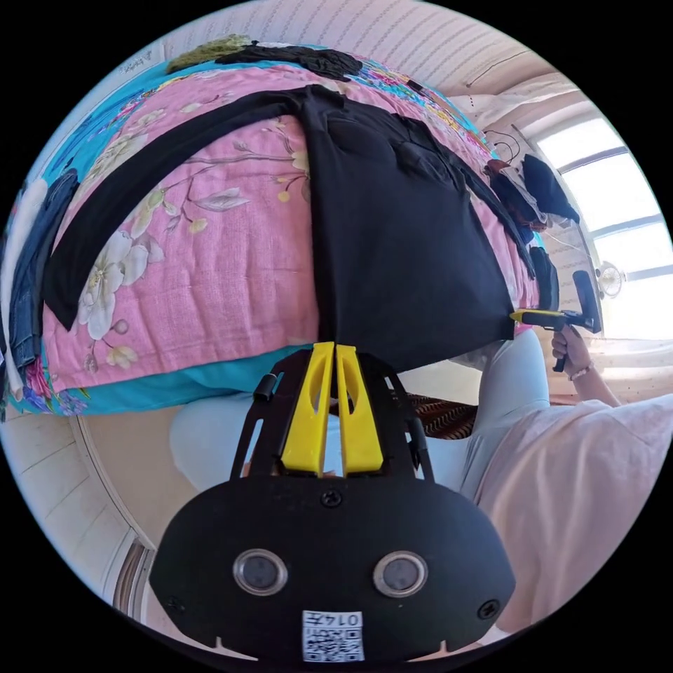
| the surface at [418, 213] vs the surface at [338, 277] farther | surface at [418, 213] |
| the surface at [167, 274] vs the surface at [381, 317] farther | surface at [381, 317] |
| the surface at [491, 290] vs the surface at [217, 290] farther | surface at [491, 290] |
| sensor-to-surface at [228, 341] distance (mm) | 180 |
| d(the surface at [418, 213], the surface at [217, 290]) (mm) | 298 |
